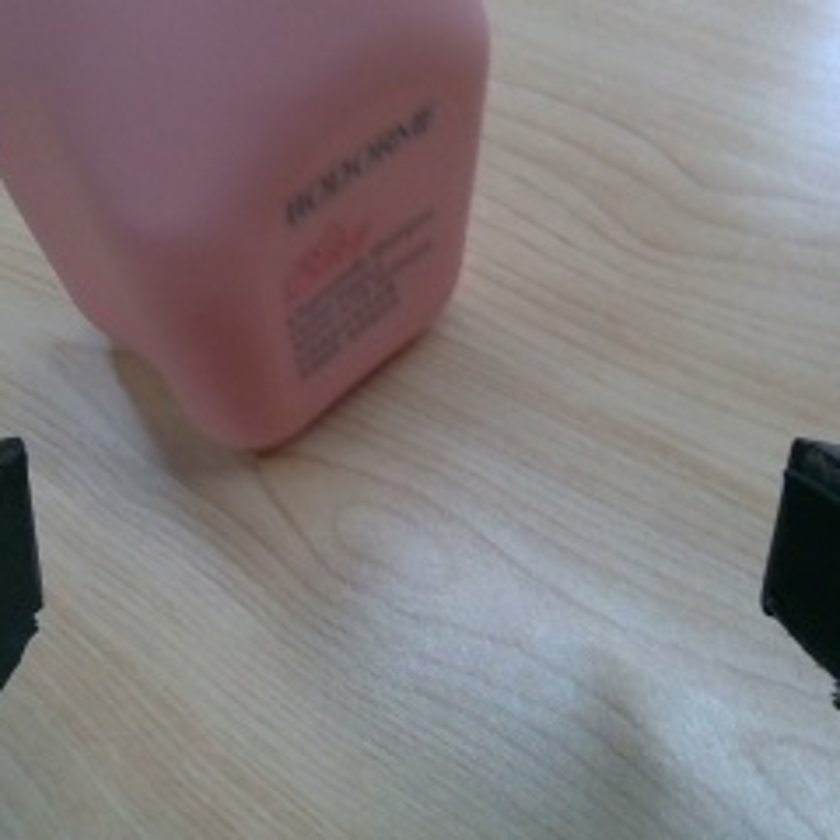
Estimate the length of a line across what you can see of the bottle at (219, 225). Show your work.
Real size ≈ 7.9 cm
Endpoints: (29, 225), (467, 225)
Size in the image = 467 - 29 = 438 px
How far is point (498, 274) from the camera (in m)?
0.17
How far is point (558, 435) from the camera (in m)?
0.15
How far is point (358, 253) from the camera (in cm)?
12.3
